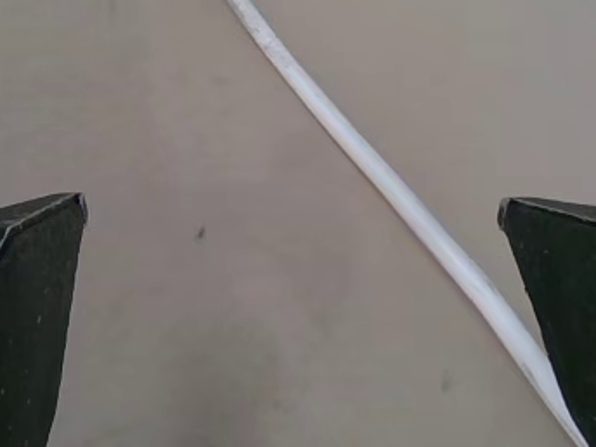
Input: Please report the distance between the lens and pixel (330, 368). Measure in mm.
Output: 165 mm or so.
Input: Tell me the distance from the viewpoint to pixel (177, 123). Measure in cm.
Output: Close to 19 cm.
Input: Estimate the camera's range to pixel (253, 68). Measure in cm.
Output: Somewhere near 21 cm.
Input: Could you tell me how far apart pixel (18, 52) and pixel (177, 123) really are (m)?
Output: They're about 0.05 m apart.
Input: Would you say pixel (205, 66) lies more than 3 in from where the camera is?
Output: Yes
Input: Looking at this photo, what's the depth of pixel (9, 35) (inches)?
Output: I'd estimate 7 in.
